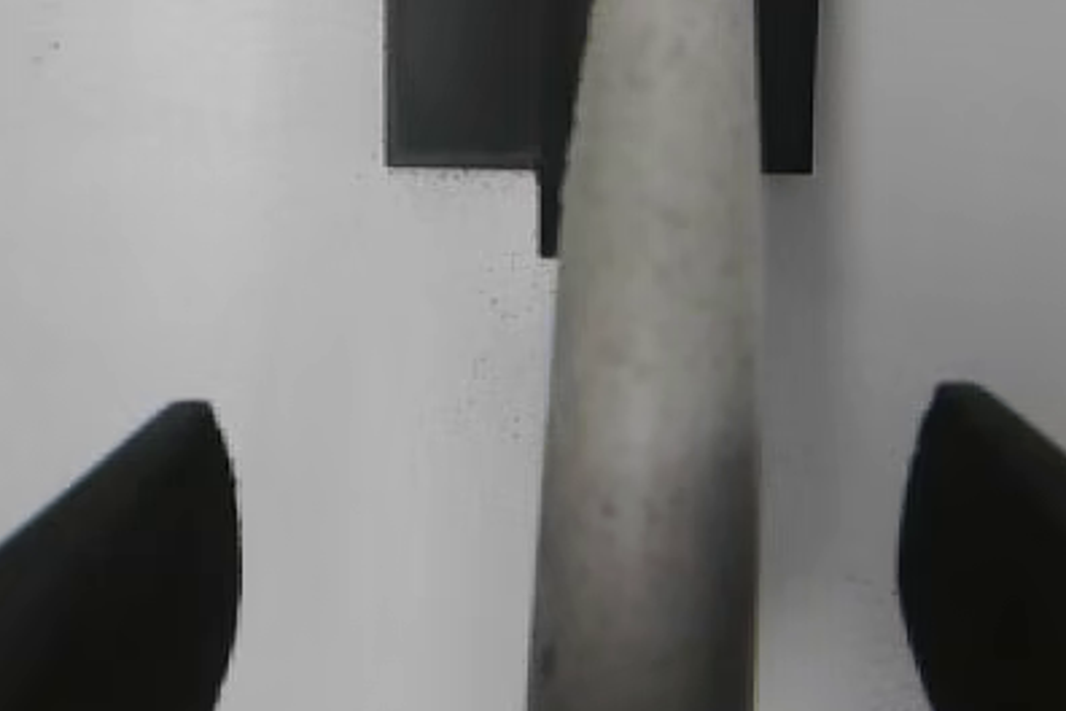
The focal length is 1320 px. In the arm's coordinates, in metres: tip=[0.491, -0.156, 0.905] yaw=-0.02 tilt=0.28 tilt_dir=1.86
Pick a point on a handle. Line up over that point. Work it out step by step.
Handle: pixel (655, 297)
Where the gripper would land: (579, 499)
Offset right in the picture ≈ 0.008 m
Offset up in the picture ≈ 0.023 m
Picture right, in the arm's axes = (cos(yaw), sin(yaw)) = (cos(-0.02), sin(-0.02)) = (1.000, -0.020)
Picture up, in the arm's axes = (-sin(yaw), cos(yaw)) = (0.020, 1.000)
Move = offset right × picture right + offset up × picture up = 0.008 × (1.000, -0.020) + 0.023 × (0.020, 1.000) = (0.008, 0.023) m
New position = tip + move = (0.491, -0.156) + (0.008, 0.023) = (0.499, -0.133) m
Length of the move = √(0.008² + 0.023²) = 0.024 m
Lined up before moving (within 0.02 m)? 0.024 ≥ 0.02, so no
